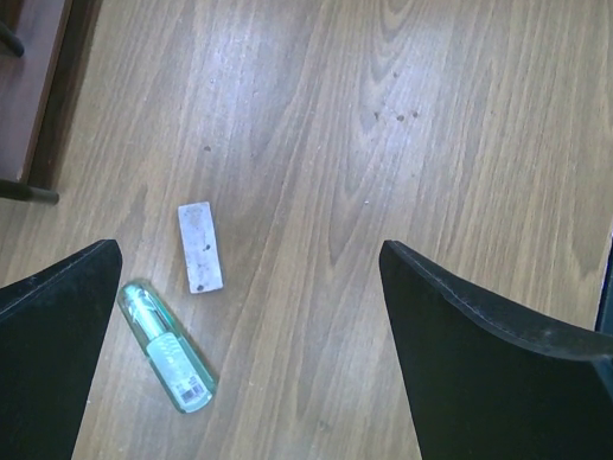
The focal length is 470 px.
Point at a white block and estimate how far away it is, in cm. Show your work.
Location: (196, 217)
Edge pixels: (193, 205), (207, 291)
Apparent span = sqrt((207 - 193)^2 + (291 - 205)^2) = 87 px
Physical span: about 5.4 cm
Distance from the camera = focal length * physical span / apparent span = 470 * 5.4 / 87 = 29.2 cm
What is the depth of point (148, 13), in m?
0.31
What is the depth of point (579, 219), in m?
0.32
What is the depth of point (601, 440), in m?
0.06
